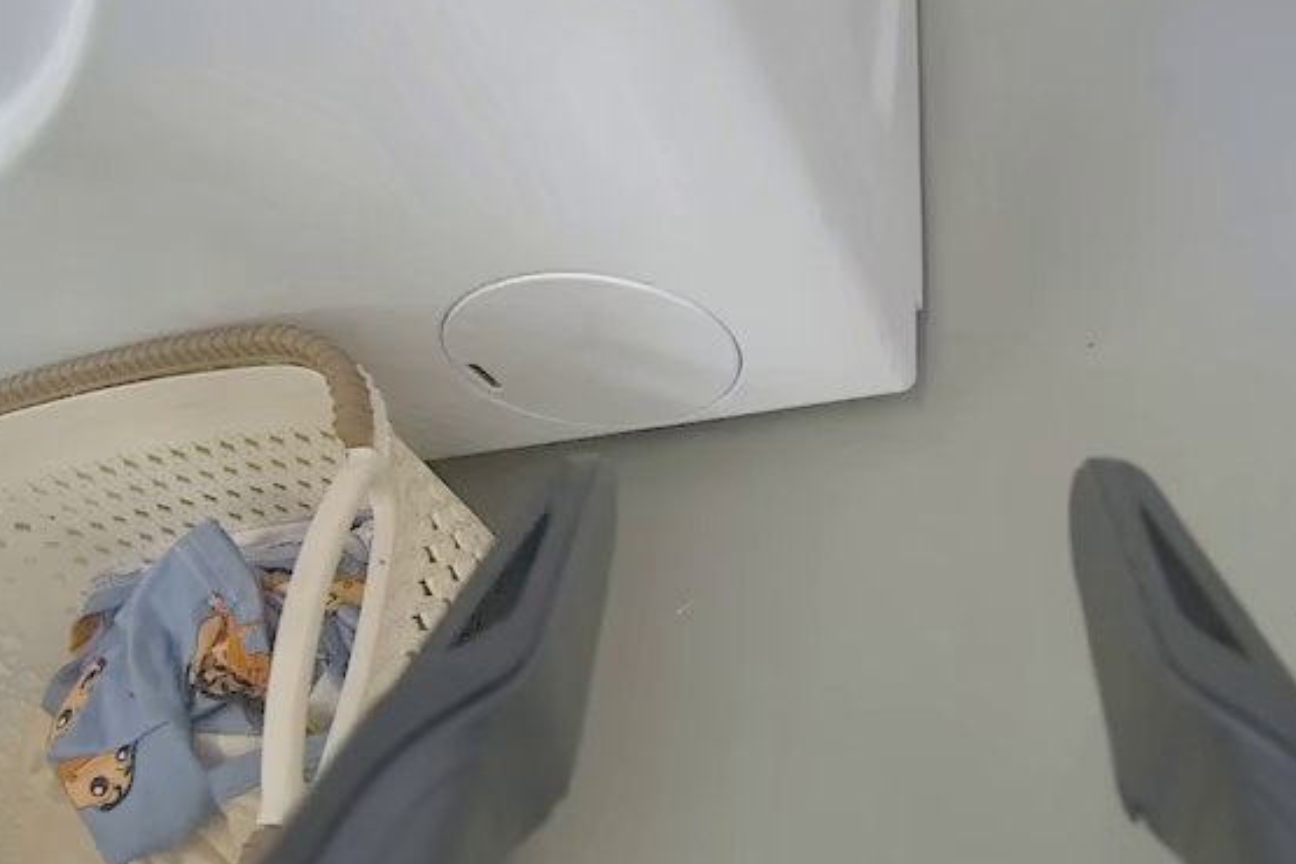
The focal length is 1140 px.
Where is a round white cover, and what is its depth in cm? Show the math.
Pixel: (591, 346)
Edges: (444, 353), (741, 353)
Size in the image = 741 - 444 = 297 px
Physical size ~ 10.9 cm
Depth = focal length * physical size / size in the image = 1140 * 10.9 / 297 = 41.8 cm
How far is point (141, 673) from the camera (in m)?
0.425
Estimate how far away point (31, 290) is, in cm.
38.8
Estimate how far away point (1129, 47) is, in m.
0.518
